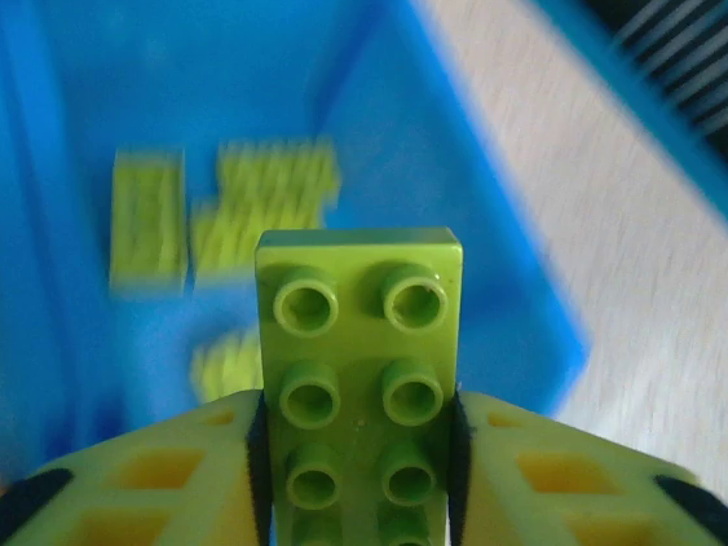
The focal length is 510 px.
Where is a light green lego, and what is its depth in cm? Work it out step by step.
Position in the image: (360, 305)
Edges: (265, 387), (454, 387)
Apparent size = 454 - 265 = 189 px
True size: about 3.1 cm
Distance = focal length * true size / apparent size = 510 * 3.1 / 189 = 8.4 cm
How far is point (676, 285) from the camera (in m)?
0.359
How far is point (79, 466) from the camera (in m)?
0.064
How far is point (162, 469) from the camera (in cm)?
7.0
